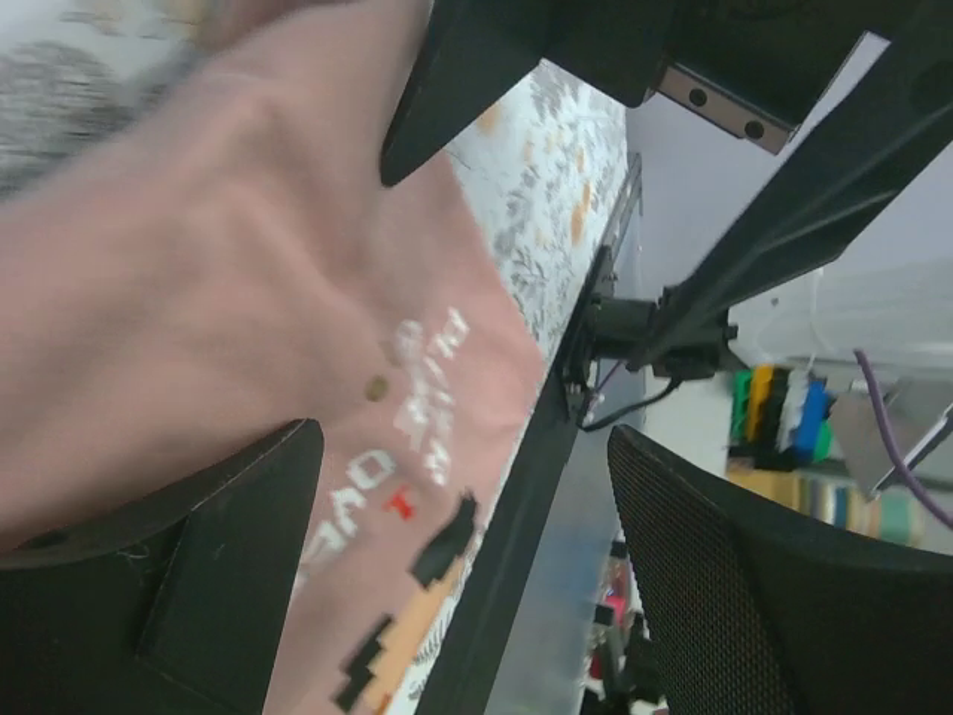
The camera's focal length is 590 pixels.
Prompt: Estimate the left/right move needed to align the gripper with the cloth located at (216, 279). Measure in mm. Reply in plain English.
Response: 51 mm to the left, approximately.

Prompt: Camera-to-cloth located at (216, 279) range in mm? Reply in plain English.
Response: About 123 mm.

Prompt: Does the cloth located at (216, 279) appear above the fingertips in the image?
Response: Yes.

